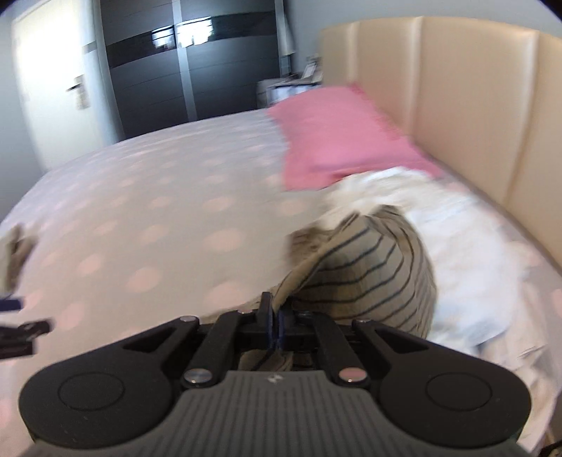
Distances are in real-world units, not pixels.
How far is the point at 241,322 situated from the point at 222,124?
1305 mm

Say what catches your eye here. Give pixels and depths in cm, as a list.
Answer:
- headboard (474,116): 51.6 cm

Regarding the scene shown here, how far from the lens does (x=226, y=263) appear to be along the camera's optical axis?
0.476 m

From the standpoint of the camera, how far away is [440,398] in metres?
0.043

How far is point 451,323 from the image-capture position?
0.784 feet

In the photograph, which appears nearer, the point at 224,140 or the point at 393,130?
the point at 393,130

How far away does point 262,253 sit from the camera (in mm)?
488

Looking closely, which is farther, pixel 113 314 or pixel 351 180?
pixel 351 180

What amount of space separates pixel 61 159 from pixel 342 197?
268.7cm

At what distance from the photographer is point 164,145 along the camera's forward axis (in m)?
1.081

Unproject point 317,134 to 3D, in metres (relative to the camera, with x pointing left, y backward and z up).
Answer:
(-0.116, -0.716, 0.301)

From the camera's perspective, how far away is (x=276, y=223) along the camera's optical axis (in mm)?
556

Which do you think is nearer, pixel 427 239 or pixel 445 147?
pixel 427 239

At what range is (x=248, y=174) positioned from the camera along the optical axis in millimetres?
745

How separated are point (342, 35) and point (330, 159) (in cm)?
88.1

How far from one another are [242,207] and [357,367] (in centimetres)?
57.6

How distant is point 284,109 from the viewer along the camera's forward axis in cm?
100.7

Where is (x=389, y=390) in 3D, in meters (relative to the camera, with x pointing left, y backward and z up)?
(-0.026, -0.049, -0.035)
